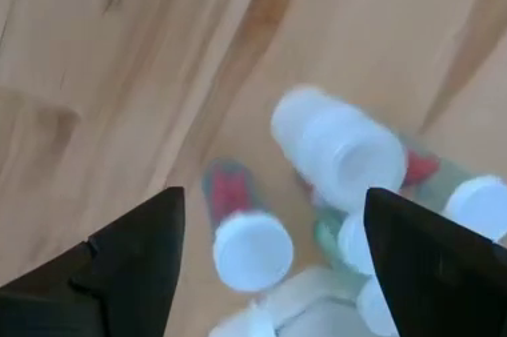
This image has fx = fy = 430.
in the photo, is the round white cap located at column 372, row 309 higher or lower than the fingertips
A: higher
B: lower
B: lower
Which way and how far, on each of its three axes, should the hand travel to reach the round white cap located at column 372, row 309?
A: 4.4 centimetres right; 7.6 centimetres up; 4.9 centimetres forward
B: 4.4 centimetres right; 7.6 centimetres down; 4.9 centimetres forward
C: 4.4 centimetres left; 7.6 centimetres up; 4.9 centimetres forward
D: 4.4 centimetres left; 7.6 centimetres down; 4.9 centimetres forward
B: 4.4 centimetres right; 7.6 centimetres down; 4.9 centimetres forward
